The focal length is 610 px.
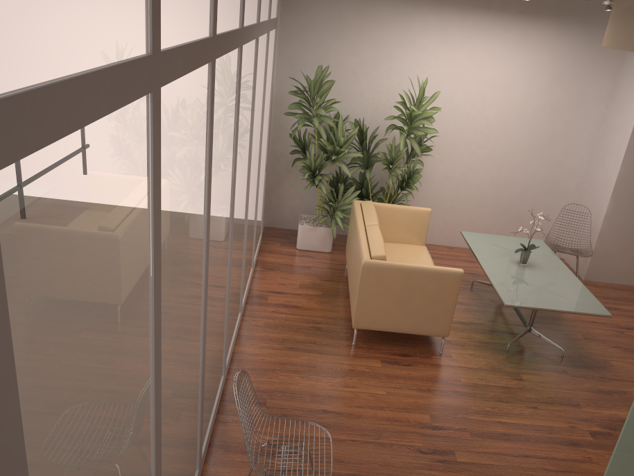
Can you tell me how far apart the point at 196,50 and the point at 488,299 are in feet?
16.4

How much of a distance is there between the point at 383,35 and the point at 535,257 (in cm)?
302

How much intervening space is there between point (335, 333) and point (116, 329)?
3.99 meters

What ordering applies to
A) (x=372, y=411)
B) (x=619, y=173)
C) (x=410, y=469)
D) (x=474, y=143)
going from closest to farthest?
(x=410, y=469) < (x=372, y=411) < (x=619, y=173) < (x=474, y=143)

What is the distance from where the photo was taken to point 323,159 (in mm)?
7683

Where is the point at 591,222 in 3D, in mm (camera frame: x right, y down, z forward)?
(3324, -185, 7445)

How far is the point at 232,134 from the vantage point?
369 cm

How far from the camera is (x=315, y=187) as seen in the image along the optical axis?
25.6 ft

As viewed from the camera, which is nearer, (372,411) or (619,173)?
(372,411)

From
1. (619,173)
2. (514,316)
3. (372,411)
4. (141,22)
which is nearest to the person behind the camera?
(141,22)

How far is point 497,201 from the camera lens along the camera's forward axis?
7.85 m

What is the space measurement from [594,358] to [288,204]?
4.03 m

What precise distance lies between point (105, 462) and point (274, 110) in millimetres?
6259

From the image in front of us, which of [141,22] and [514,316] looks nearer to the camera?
[141,22]

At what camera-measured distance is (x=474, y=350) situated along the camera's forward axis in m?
5.47

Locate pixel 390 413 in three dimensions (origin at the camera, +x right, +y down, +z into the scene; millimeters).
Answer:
(547, 1297, 4438)

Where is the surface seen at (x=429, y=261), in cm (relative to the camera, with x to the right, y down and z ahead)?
(115, 25, 626)

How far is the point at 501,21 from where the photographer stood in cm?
713

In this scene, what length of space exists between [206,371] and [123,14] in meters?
2.40

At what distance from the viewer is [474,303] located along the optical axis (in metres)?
6.44

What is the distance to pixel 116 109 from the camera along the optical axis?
145 cm

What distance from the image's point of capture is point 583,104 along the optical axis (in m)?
7.43

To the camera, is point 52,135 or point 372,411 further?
point 372,411
